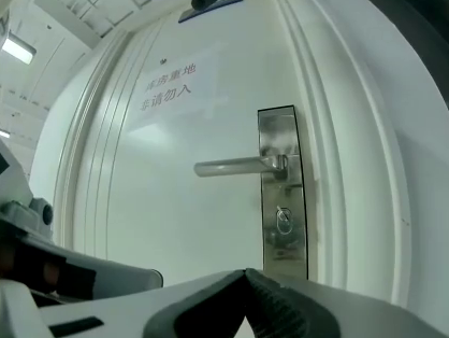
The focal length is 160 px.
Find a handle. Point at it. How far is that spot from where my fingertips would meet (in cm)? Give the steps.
Where the fingertips would meet: pixel (236, 269), depth ≈ 10.7 cm
Handle: pixel (254, 165), depth ≈ 21.1 cm
Ahead = object depth − fingertip depth = 21.1 − 10.7 = 10.4 cm
Right of the fingertips ≈ 1.7 cm
Down from the fingertips ≈ -8.9 cm
Straight-line distance = √(ahead² + right² + down²) = √(10.4² + 1.7² + (-8.9)²) = 13.8 cm
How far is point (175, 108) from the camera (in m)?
0.359
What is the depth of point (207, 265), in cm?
26.8
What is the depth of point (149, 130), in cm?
37.1
